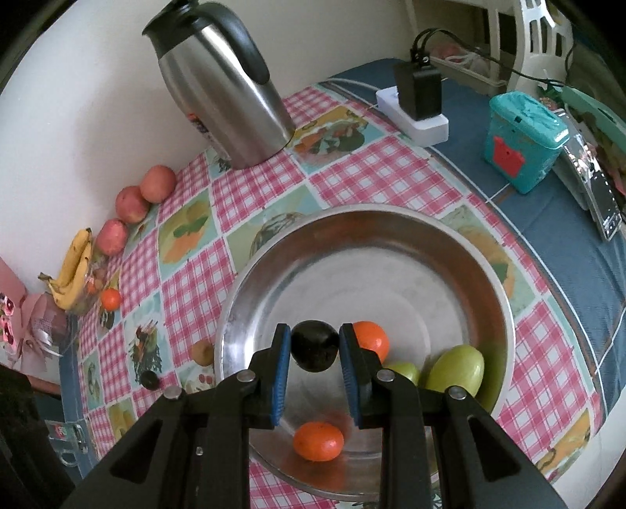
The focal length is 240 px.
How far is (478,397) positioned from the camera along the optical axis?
0.406 ft

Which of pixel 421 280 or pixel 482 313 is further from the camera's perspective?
pixel 421 280

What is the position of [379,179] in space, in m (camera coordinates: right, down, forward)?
(0.072, -0.097, 0.237)

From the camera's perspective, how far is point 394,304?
0.188 m

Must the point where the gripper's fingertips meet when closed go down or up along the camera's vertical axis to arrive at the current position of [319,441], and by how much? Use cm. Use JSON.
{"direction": "down", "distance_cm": 8.3}

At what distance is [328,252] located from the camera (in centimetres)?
21.7

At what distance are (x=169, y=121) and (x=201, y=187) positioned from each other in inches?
6.47

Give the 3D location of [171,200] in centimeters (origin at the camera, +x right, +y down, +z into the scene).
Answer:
(-25.4, -12.5, 37.0)

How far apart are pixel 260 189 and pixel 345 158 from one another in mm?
112

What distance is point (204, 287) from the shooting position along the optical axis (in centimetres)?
26.2

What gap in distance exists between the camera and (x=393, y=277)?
0.194m

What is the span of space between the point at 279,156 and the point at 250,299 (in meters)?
0.211

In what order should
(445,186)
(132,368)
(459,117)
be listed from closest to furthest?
(445,186) → (459,117) → (132,368)

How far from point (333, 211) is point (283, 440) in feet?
0.656

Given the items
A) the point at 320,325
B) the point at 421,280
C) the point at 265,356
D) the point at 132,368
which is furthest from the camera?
the point at 132,368

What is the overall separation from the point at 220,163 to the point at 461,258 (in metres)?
0.381

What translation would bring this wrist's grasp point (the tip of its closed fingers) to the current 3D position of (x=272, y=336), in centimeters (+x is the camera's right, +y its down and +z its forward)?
(-3.7, 2.4, 8.2)

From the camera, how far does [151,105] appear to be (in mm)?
279

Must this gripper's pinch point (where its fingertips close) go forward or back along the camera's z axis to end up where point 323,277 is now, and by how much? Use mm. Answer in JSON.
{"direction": "forward", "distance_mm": 86}

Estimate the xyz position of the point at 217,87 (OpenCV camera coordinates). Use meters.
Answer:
(-0.113, -0.217, 0.209)

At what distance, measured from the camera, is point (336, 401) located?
0.173 metres

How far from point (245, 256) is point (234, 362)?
11.6cm

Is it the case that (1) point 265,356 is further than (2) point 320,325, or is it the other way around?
(2) point 320,325

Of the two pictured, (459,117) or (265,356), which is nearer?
(265,356)

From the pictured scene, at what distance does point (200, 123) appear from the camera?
0.245 meters

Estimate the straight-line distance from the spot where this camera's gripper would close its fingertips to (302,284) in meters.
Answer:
0.093

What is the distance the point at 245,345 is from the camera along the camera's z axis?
20.4 cm
